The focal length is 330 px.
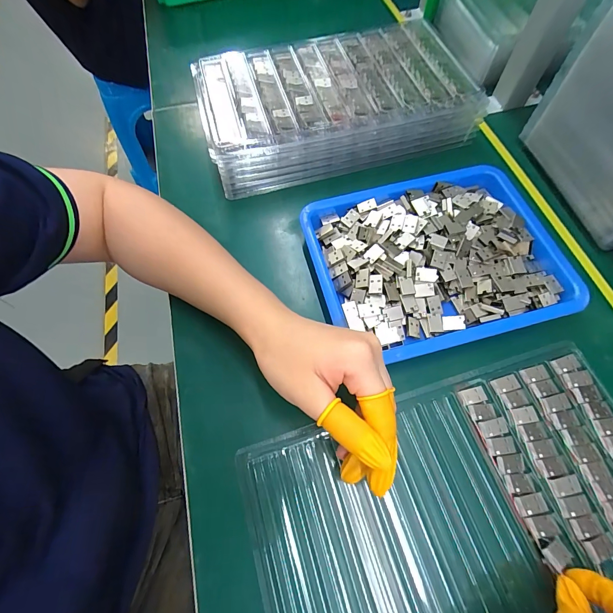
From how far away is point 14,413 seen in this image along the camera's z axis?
226mm

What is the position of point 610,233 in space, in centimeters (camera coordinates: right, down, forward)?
(28.9, -6.9, 31.3)

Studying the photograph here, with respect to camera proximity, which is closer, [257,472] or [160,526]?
[257,472]

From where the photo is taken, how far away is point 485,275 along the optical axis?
296 mm

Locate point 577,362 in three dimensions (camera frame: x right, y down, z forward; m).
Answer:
(0.221, 0.046, 0.269)

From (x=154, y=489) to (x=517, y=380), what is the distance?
0.378m

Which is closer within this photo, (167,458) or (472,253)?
(472,253)

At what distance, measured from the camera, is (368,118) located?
13.35 inches

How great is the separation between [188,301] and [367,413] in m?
0.181

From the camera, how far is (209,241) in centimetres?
28.9

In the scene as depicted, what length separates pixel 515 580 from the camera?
21.4 cm

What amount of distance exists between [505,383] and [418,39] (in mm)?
399

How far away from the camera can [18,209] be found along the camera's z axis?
219 mm

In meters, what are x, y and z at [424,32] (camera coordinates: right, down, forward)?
(0.140, -0.325, 0.390)

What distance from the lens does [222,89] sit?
0.416 m

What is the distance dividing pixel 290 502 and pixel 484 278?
0.812ft

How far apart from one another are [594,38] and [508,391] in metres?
0.315

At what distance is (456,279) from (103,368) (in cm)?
43.8

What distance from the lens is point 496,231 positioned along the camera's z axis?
307 millimetres

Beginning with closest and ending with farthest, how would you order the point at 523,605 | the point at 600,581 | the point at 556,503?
1. the point at 600,581
2. the point at 523,605
3. the point at 556,503

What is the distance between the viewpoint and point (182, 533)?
0.397 m

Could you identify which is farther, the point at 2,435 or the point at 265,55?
the point at 265,55

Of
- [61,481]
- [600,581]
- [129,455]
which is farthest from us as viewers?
[129,455]
